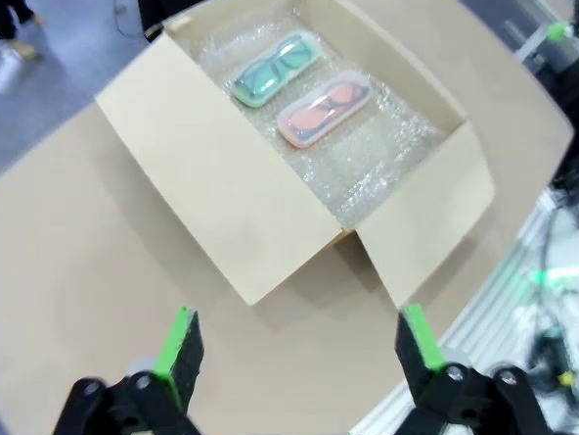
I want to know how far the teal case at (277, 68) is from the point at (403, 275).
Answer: approximately 34.1 cm
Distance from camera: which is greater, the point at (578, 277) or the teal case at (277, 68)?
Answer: the point at (578, 277)
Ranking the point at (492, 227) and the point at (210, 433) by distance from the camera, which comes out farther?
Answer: the point at (492, 227)
